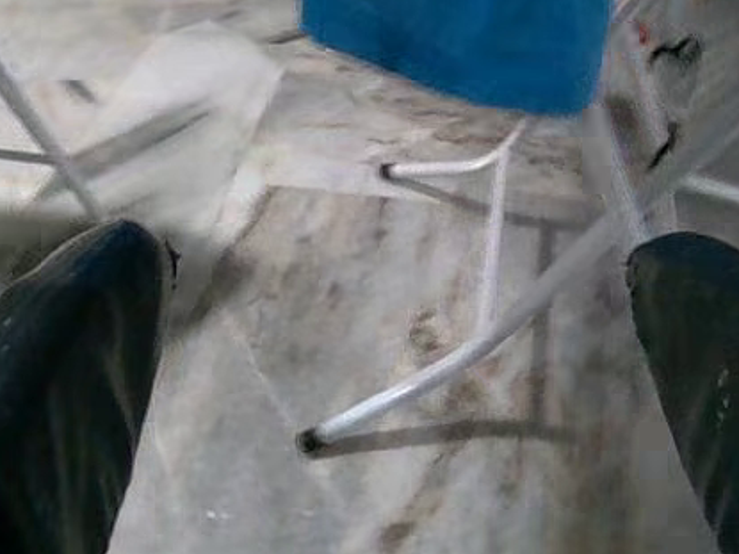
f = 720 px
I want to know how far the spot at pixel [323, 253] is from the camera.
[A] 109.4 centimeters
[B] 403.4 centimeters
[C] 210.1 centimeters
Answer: A
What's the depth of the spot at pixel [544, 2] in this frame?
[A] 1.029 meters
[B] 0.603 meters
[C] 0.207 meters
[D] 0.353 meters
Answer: C
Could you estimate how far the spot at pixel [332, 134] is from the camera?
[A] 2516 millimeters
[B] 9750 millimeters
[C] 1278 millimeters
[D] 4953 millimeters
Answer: C
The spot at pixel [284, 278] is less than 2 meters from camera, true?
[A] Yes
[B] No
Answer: A
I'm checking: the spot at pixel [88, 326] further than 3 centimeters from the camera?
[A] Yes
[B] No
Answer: A
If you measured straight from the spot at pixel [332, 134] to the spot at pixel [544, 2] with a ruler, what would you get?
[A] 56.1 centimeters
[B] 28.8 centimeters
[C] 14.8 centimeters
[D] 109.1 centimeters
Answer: D
